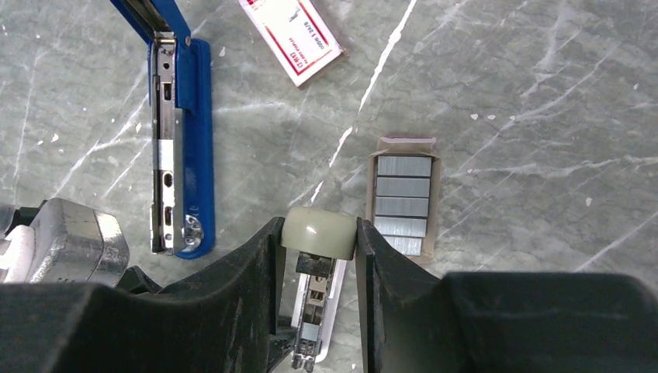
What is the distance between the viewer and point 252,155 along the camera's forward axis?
23.6cm

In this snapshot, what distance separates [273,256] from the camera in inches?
4.61

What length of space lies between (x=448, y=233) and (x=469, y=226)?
0.015 metres

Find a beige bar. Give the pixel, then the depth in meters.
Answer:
(318, 227), 0.121 meters

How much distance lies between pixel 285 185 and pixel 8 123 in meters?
0.216

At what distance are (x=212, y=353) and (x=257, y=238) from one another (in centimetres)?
5.6

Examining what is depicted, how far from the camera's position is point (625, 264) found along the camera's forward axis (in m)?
0.222

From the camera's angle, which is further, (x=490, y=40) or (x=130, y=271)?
(x=490, y=40)

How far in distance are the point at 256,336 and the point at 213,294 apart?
3.2 cm

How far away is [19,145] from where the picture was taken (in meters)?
0.252

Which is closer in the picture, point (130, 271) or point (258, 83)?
point (130, 271)

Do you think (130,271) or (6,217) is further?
(130,271)

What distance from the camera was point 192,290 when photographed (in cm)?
7.2

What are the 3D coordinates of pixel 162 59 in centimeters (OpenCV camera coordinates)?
(-10.6, -7.7, 20.6)

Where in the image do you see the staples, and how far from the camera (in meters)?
(402, 203), 0.224 meters

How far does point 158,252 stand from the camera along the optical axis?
0.701ft

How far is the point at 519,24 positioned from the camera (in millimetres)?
208

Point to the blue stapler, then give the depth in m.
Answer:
[201,148], 0.229 m

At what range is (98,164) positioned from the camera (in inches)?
9.75

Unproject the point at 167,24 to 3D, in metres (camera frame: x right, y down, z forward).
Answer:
(-0.096, -0.092, 0.191)
